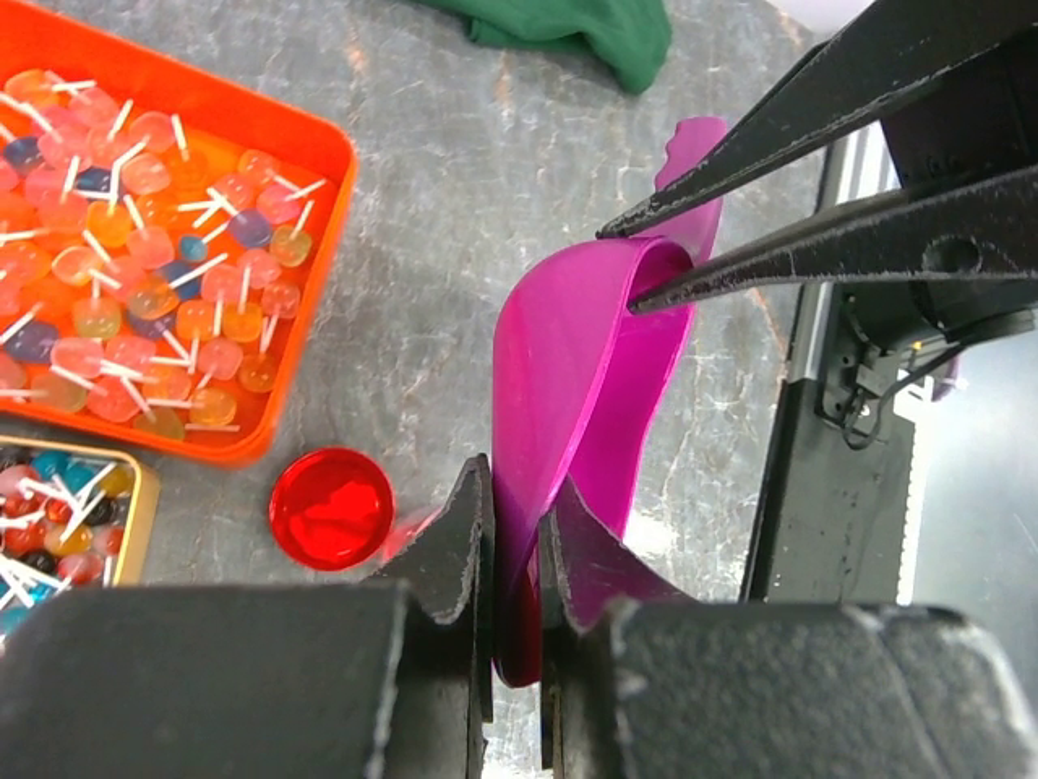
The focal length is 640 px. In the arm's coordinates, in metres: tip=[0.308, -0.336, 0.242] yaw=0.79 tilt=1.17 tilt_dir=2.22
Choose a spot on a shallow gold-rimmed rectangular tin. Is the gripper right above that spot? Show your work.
Shallow gold-rimmed rectangular tin: at (146, 482)
Spot straight below the gripper: (521, 471)
Gap right in the picture ≈ -0.121 m
Gap up in the picture ≈ 0.015 m
Picture right, in the arm's axes = (cos(yaw), sin(yaw)) = (cos(0.79), sin(0.79)) = (0.704, 0.710)
Picture up, in the arm's axes = (-sin(yaw), cos(yaw)) = (-0.710, 0.704)
Move = gap right × picture right + gap up × picture up = -0.121 × (0.704, 0.710) + 0.015 × (-0.710, 0.704) = (-0.096, -0.075) m
Goal = tip + move = (0.308, -0.336) + (-0.096, -0.075) = (0.212, -0.411) m
Length of the move = √((-0.096)² + (-0.075)²) = 0.122 m
Lined up (within 0.02 m)? 0.122 ≥ 0.02, so no
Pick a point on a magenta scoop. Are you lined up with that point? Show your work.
Magenta scoop: at (581, 365)
Spot straight below the gripper: (521, 471)
Gap right in the picture ≈ 0.002 m
Gap up in the picture ≈ 0.016 m
Picture right, in the arm's axes = (cos(yaw), sin(yaw)) = (cos(0.79), sin(0.79)) = (0.704, 0.710)
Picture up, in the arm's axes = (-sin(yaw), cos(yaw)) = (-0.710, 0.704)
Move = gap right × picture right + gap up × picture up = 0.002 × (0.704, 0.710) + 0.016 × (-0.710, 0.704) = (-0.010, 0.013) m
Goal = tip + move = (0.308, -0.336) + (-0.010, 0.013) = (0.298, -0.323) m
Length of the move = √((-0.010)² + 0.013²) = 0.016 m
Lined up (within 0.02 m)? 0.016 < 0.02, so yes
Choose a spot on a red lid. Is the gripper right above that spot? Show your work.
Red lid: at (333, 495)
Spot straight below the gripper: (521, 471)
Gap right in the picture ≈ -0.037 m
Gap up in the picture ≈ 0.015 m (as if seen from straight overhead; perspective puts the point's pixel below the landing spot)
Picture right, in the arm's axes = (cos(yaw), sin(yaw)) = (cos(0.79), sin(0.79)) = (0.704, 0.710)
Picture up, in the arm's axes = (-sin(yaw), cos(yaw)) = (-0.710, 0.704)
Move = gap right × picture right + gap up × picture up = -0.037 × (0.704, 0.710) + 0.015 × (-0.710, 0.704) = (-0.037, -0.016) m
Goal = tip + move = (0.308, -0.336) + (-0.037, -0.016) = (0.271, -0.352) m
Length of the move = √((-0.037)² + (-0.016)²) = 0.040 m
Lined up (within 0.02 m)? 0.040 ≥ 0.02, so no
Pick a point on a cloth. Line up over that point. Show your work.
Cloth: at (625, 33)
Spot straight below the gripper: (521, 471)
Gap right in the picture ≈ 0.140 m
Gap up in the picture ≈ 0.351 m
Picture right, in the arm's axes = (cos(yaw), sin(yaw)) = (cos(0.79), sin(0.79)) = (0.704, 0.710)
Picture up, in the arm's axes = (-sin(yaw), cos(yaw)) = (-0.710, 0.704)
Move = gap right × picture right + gap up × picture up = 0.140 × (0.704, 0.710) + 0.351 × (-0.710, 0.704) = (-0.151, 0.347) m
Goal = tip + move = (0.308, -0.336) + (-0.151, 0.347) = (0.157, 0.011) m
Length of the move = √((-0.151)² + 0.347²) = 0.378 m
Lined up before moving (within 0.02 m)? 0.378 ≥ 0.02, so no
